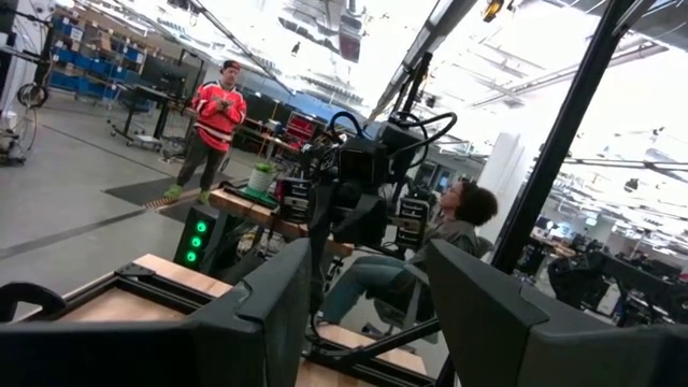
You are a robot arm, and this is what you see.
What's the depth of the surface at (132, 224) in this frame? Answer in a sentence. The camera is separated from the surface at (132, 224) by 3.06 m.
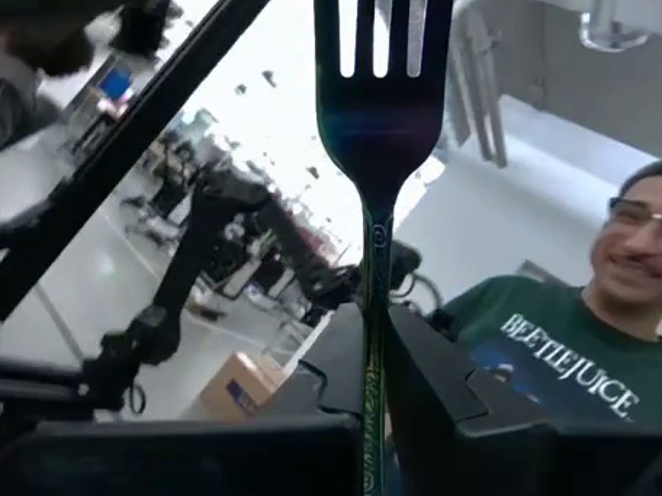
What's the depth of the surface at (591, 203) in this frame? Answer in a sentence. The camera is separated from the surface at (591, 203) by 3.04 m.
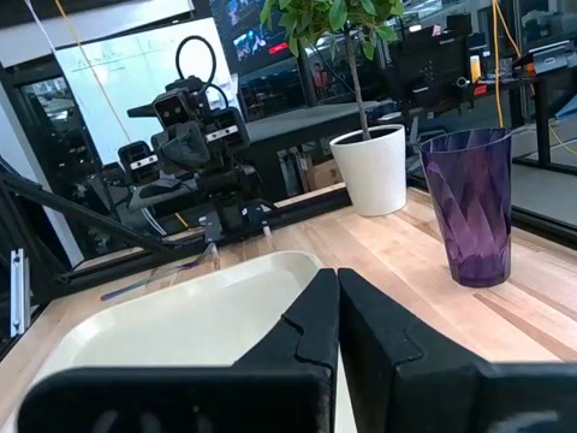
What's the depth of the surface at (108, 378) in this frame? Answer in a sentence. The camera is separated from the surface at (108, 378) by 0.03 m.
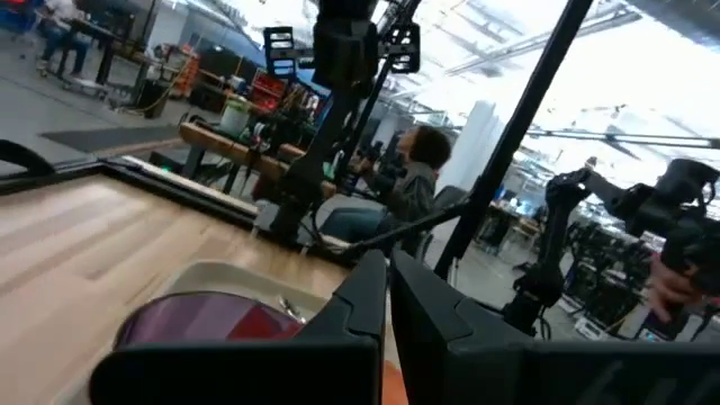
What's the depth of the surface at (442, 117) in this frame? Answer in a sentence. The camera is separated from the surface at (442, 117) by 5.27 m.
